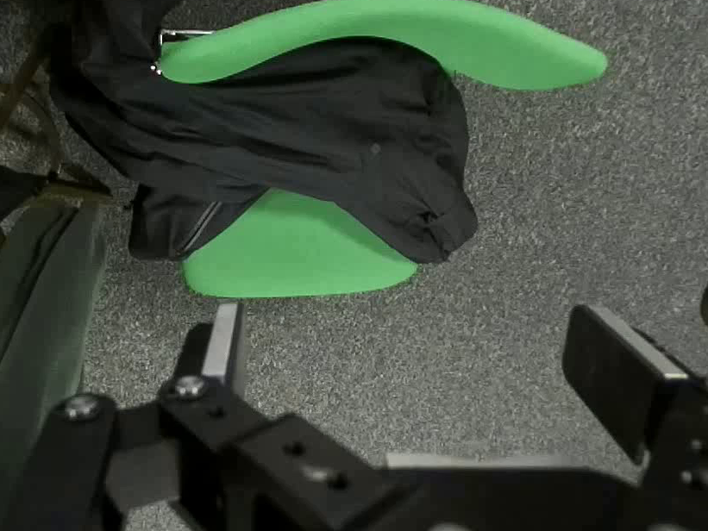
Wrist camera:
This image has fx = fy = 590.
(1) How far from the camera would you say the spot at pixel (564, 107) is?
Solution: 1.56 meters
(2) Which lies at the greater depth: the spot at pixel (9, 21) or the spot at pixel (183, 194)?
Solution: the spot at pixel (9, 21)
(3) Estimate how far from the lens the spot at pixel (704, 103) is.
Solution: 1.69 meters
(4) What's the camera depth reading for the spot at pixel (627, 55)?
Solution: 1.54 meters
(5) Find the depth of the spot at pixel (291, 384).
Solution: 1.75 meters
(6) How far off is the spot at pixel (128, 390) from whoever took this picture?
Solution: 1.59 meters
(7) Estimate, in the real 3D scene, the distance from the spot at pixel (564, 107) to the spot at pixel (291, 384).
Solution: 1.06 meters
